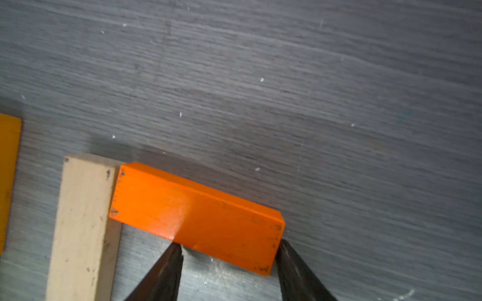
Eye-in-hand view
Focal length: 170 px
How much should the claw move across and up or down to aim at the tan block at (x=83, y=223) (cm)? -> left 8 / up 1
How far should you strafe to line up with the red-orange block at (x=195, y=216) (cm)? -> left 2
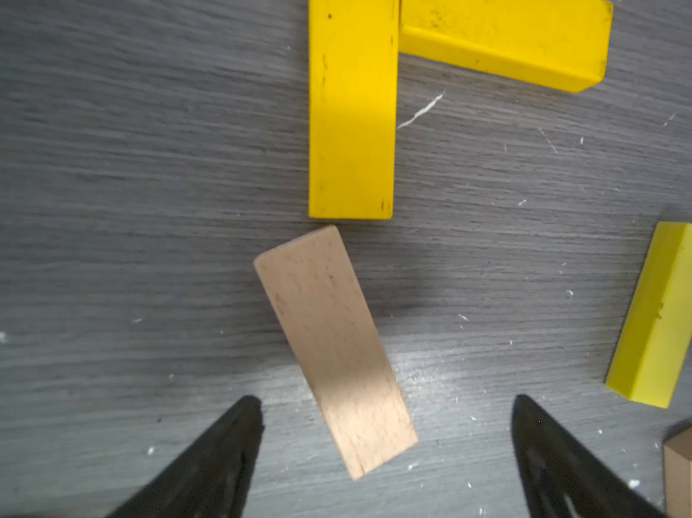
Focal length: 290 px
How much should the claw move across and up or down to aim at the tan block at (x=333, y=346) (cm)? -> left 2 / up 2
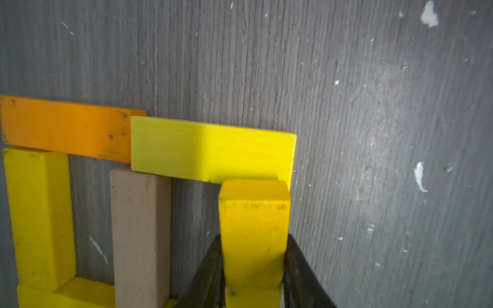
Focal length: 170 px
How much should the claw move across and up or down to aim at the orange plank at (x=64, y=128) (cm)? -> left 11 / up 5
